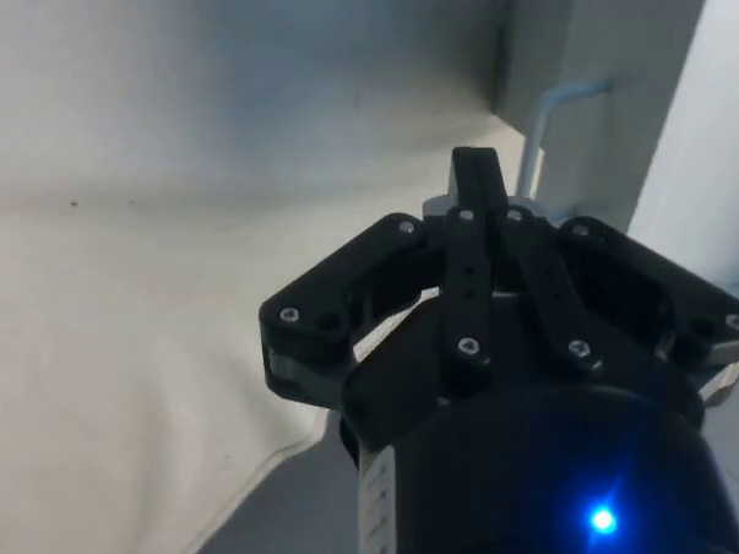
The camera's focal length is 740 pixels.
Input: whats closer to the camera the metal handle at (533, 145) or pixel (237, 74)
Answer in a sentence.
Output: Between the metal handle at (533, 145) and pixel (237, 74), the lens is nearest to the metal handle at (533, 145).
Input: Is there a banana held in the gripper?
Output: No, there isn't.
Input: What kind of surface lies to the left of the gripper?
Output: It is a pale cream or off-white surface that looks like a sheet of cloth.
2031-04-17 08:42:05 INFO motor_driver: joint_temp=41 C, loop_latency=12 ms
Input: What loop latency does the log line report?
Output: 12 ms
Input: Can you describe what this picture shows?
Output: A black robot gripper with a glowing blue light and its fingers closed is seen over a pale, cloth-like surface, beside a grey and white object with a bent handle-like bar.
